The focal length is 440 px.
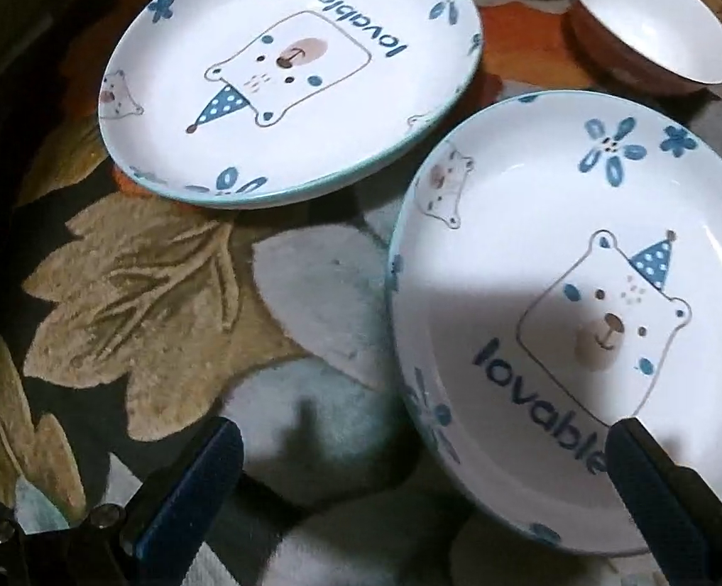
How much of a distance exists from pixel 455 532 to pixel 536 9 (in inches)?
11.39

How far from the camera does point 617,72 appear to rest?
0.177m

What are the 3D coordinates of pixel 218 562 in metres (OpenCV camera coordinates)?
(-0.063, 0.108, 0.148)

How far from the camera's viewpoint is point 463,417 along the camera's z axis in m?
0.147

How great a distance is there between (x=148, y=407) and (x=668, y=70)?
27.7 centimetres

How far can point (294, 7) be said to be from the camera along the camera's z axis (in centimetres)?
21.1

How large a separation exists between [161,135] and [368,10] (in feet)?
0.420

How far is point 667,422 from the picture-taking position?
0.143 m

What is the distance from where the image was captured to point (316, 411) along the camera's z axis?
16.3cm

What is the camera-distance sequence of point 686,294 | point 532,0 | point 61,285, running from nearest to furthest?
point 686,294, point 61,285, point 532,0

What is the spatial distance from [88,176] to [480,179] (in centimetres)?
20.1

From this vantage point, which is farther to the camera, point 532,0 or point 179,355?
point 532,0

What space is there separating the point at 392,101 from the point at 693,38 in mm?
190

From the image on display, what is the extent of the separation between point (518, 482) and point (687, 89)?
0.206 m

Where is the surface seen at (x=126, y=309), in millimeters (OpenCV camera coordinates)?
(-107, 7, 179)

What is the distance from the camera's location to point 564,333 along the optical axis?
0.516 feet

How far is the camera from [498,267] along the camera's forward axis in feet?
0.538

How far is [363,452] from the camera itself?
0.518 feet

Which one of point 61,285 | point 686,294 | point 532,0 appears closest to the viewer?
point 686,294

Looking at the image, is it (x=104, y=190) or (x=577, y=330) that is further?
(x=104, y=190)

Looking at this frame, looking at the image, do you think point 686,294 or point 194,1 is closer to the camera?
point 686,294

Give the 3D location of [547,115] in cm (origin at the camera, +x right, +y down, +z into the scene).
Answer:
(7.5, -7.5, 16.0)

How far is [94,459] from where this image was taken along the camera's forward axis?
6.36 inches
